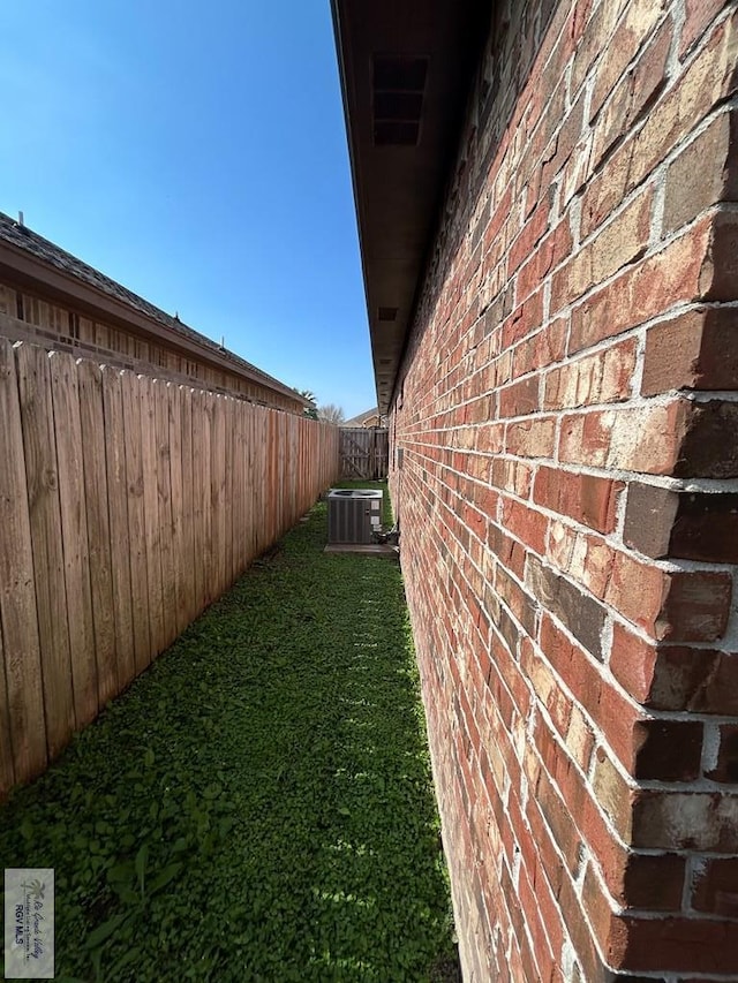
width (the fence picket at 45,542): 0.12 m
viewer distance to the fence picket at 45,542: 2.31 m
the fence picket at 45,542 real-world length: 1.80 m
